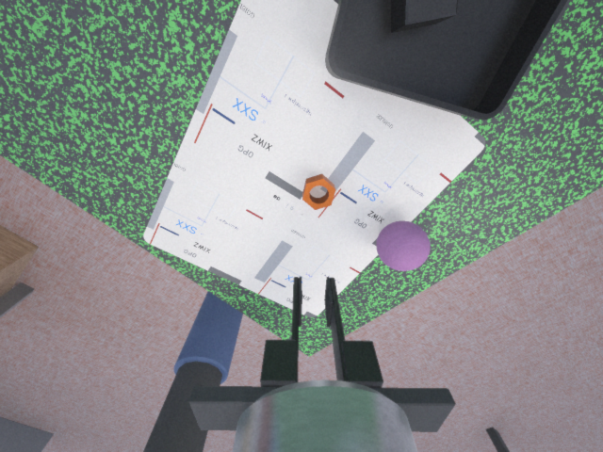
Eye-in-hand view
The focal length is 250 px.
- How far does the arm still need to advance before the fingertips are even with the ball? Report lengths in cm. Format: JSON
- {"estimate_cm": 9.9}
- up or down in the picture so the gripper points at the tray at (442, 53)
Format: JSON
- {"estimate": "up"}
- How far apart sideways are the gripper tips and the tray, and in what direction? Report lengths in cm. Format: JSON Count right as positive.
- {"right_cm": 11.5}
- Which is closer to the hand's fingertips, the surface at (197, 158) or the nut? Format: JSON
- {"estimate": "nut"}
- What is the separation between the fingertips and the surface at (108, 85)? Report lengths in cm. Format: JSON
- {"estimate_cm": 26.4}
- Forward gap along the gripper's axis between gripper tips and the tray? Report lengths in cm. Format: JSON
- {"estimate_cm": 15.1}
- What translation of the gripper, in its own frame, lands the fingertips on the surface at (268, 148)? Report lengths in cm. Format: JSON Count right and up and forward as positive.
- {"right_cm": -4.1, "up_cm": 4.8, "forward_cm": 15.2}
